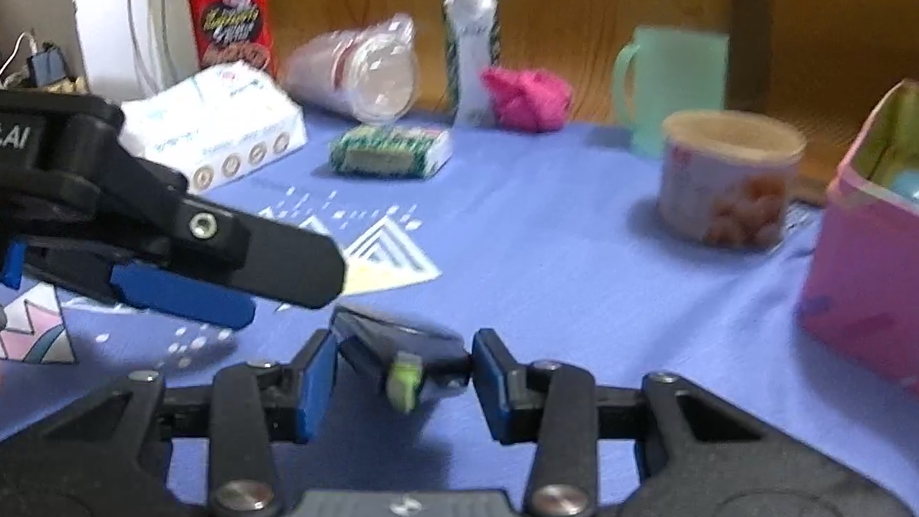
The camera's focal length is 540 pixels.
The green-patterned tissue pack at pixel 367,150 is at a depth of 14.7 inches.
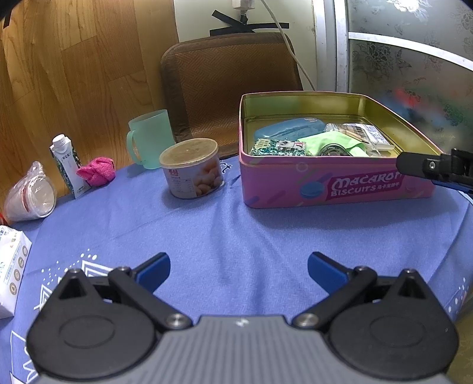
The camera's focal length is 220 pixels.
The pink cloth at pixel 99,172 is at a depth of 14.3 inches.
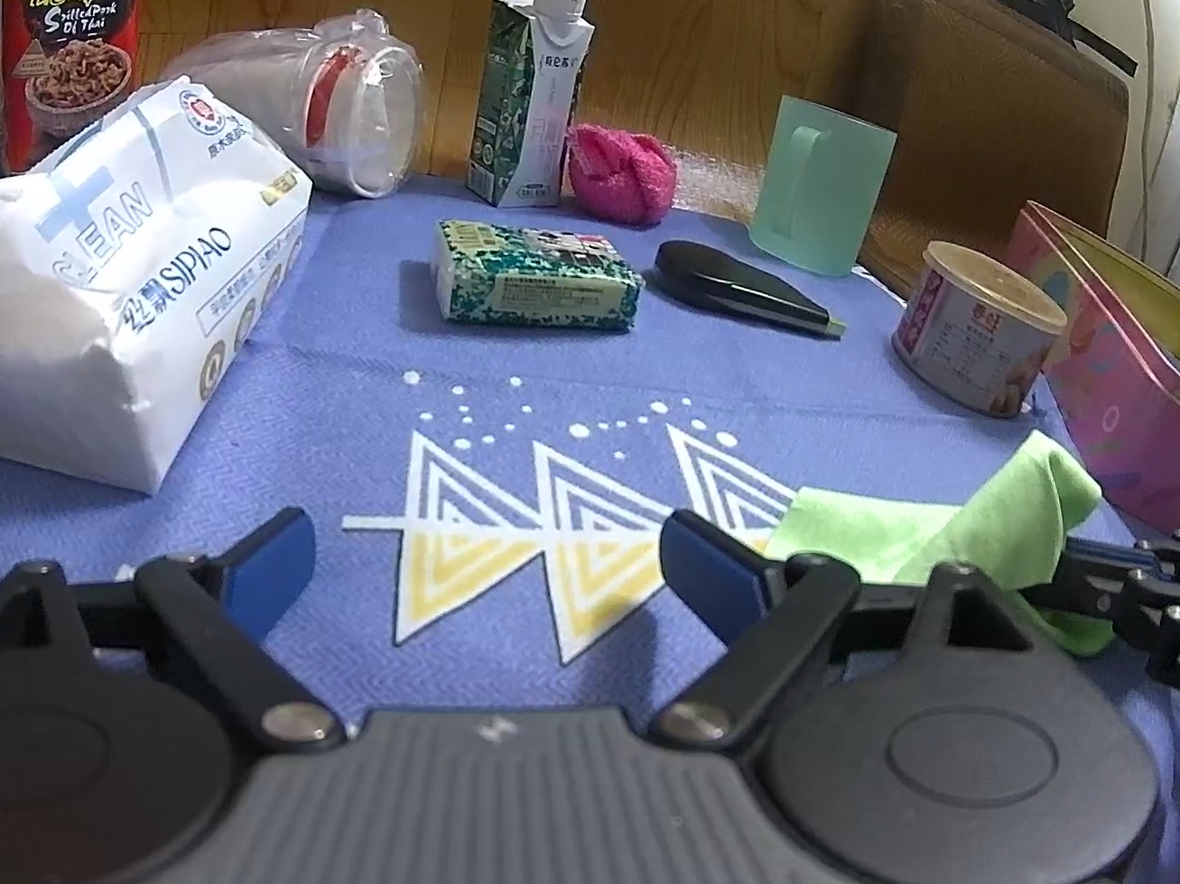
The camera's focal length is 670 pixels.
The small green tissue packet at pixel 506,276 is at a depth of 9.6 inches.
